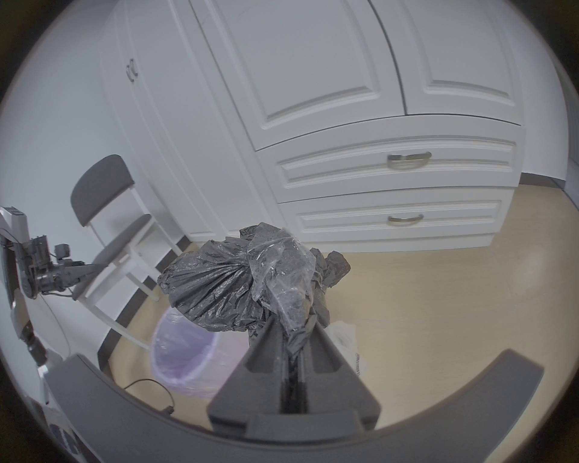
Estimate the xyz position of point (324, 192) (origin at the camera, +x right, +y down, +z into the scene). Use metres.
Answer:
(0.103, -0.116, 0.442)

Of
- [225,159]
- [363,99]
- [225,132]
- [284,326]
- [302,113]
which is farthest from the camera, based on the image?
[225,159]

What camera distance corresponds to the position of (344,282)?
1.657 ft

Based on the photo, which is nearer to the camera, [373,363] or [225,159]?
[373,363]

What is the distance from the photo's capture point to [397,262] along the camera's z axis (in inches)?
18.82

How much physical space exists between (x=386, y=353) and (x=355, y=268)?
29.6cm

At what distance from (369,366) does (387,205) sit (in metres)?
0.432

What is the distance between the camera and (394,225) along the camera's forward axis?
0.434 metres

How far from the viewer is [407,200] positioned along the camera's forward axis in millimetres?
366

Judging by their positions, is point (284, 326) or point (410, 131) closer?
point (284, 326)

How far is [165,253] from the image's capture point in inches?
38.59

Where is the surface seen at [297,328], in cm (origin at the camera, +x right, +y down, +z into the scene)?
(0.3, 4.1, 6.0)

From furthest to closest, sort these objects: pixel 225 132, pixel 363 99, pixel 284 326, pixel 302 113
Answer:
pixel 225 132 → pixel 302 113 → pixel 363 99 → pixel 284 326

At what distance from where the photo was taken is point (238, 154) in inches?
17.59

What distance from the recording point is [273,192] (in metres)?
0.503

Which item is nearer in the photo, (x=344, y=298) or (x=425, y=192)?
(x=425, y=192)

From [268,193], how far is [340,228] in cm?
26.9

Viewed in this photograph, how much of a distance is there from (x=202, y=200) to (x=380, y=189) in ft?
2.288

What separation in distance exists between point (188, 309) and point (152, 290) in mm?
1214

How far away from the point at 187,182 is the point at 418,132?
823 millimetres

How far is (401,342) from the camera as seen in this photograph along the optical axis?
295 millimetres

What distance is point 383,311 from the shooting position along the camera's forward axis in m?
0.379

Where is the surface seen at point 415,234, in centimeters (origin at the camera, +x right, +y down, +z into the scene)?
(40.7, 0.7, 42.2)
